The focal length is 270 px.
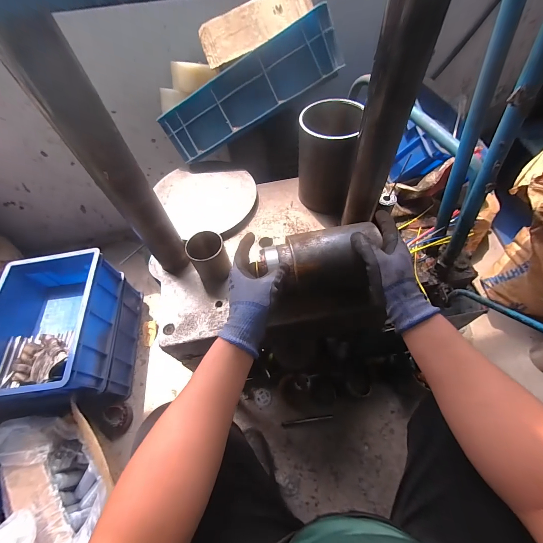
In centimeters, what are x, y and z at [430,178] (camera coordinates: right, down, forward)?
(39.5, -23.1, 66.2)

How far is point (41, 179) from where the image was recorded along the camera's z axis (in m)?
0.987

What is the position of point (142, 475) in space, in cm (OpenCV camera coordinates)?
(-13.7, 21.7, 28.4)

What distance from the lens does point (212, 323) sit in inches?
19.79

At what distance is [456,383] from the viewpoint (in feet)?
1.118

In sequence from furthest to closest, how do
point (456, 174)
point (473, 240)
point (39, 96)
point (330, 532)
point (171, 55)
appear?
point (473, 240)
point (171, 55)
point (456, 174)
point (330, 532)
point (39, 96)

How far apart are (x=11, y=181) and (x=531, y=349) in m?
1.871

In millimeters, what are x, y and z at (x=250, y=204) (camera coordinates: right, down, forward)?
(-50, -160, 635)

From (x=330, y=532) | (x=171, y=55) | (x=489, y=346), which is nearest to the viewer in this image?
(x=330, y=532)

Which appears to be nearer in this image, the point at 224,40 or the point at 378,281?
the point at 378,281

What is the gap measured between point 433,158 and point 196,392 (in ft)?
2.425

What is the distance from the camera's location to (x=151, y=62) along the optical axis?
77.4cm

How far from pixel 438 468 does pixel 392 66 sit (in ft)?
1.783

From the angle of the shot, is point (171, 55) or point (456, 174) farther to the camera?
point (171, 55)

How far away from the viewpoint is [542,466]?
0.269 meters

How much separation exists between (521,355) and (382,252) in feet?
2.649

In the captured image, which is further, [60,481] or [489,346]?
[489,346]

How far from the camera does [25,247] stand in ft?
3.611

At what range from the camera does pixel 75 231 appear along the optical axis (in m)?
1.180

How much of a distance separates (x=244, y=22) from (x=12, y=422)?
43.85 inches

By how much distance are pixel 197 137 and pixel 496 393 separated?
0.731 meters

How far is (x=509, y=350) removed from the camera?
2.736 ft

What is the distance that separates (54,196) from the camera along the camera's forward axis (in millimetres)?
1044
